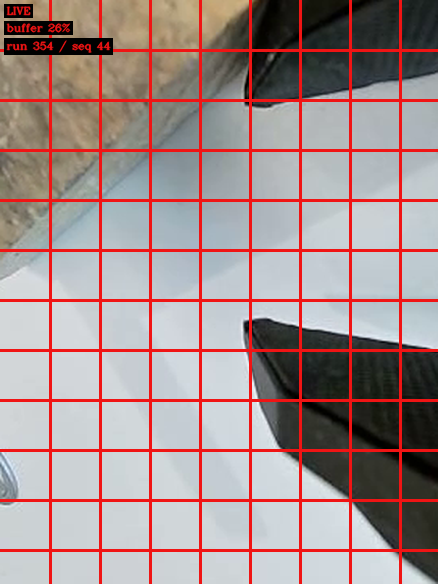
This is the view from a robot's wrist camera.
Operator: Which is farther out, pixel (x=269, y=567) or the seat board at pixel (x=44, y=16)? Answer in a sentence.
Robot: That would be pixel (x=269, y=567).
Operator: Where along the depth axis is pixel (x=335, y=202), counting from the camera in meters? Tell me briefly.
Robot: Around 0.109 m.
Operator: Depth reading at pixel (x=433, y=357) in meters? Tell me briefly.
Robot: 0.082 m.
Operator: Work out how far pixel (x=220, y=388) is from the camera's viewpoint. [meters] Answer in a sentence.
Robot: I'd say 0.159 m.
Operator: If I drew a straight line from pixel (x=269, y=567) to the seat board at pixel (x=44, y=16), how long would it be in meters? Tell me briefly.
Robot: Just about 0.188 m.
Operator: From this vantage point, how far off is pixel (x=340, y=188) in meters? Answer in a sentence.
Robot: It's roughly 0.106 m from the lens.
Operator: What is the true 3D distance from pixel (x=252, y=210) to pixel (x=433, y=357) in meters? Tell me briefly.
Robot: Around 0.056 m.
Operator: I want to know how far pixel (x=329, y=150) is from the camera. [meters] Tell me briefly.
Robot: Close to 0.103 m.
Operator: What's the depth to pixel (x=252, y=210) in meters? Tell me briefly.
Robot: Maybe 0.121 m.
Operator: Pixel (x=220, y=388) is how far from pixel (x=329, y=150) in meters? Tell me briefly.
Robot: Around 0.086 m, point to point.
